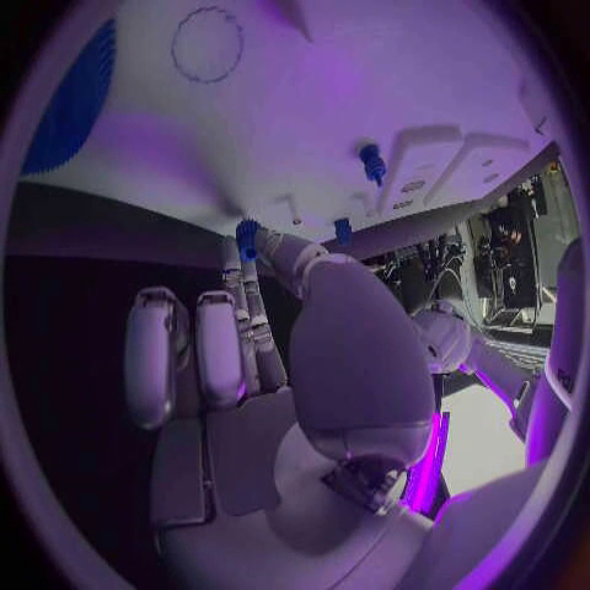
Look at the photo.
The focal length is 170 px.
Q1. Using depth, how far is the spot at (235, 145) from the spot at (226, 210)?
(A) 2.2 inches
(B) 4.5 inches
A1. A

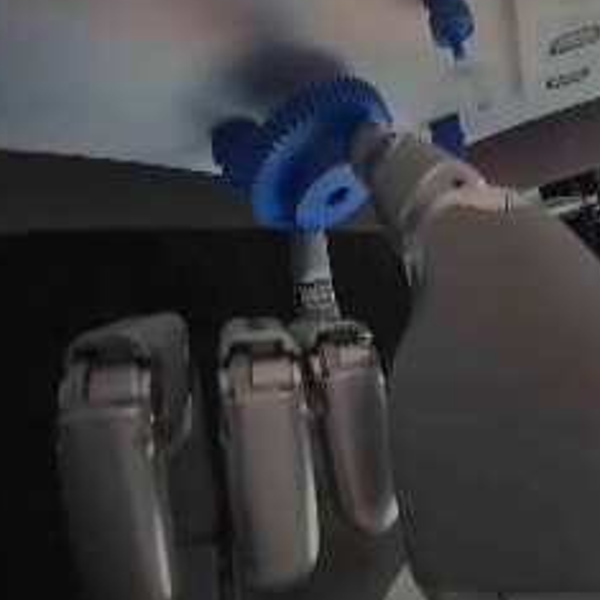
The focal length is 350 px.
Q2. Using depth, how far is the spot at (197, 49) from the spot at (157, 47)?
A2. 0.5 inches

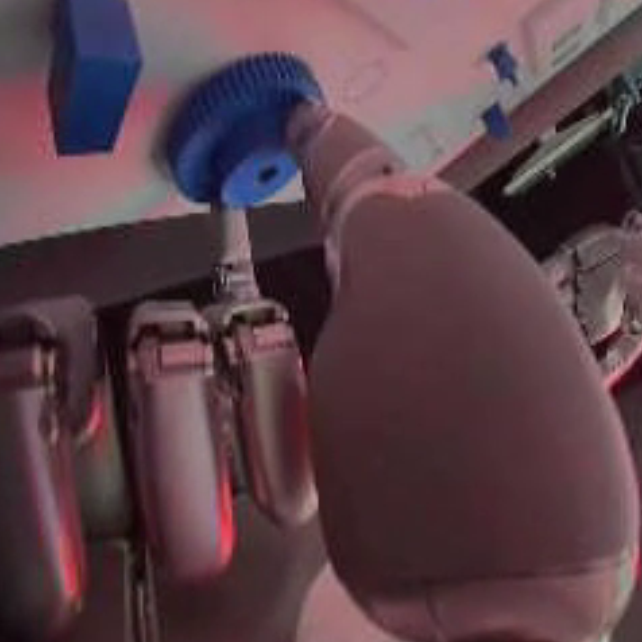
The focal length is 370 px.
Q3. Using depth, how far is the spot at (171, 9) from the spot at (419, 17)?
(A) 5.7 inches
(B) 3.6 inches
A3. B

